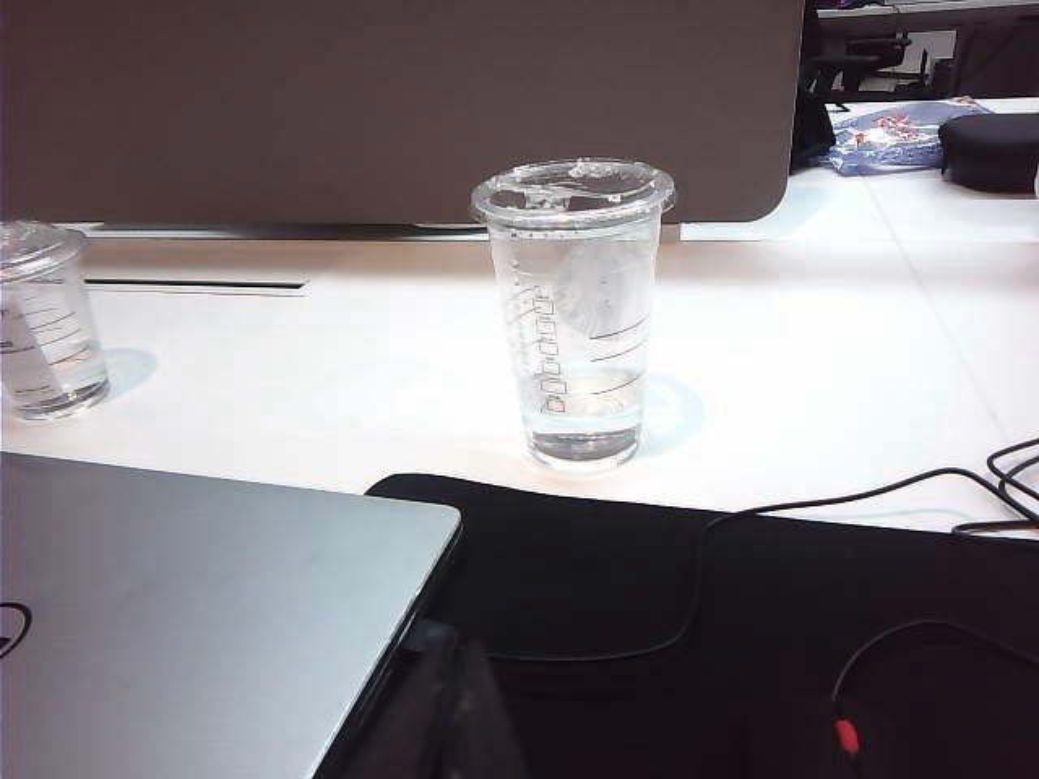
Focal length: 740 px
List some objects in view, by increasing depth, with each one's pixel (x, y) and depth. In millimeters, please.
black cable: [848, 734], 227 mm
silver laptop: [182, 627], 286 mm
black desk mat: [786, 602], 298 mm
clear plastic cup: [575, 242], 325 mm
black cable: [1007, 479], 366 mm
clear plastic cup: [51, 359], 477 mm
computer monitor: [116, 111], 764 mm
black case: [984, 153], 783 mm
clear plastic bag: [898, 137], 942 mm

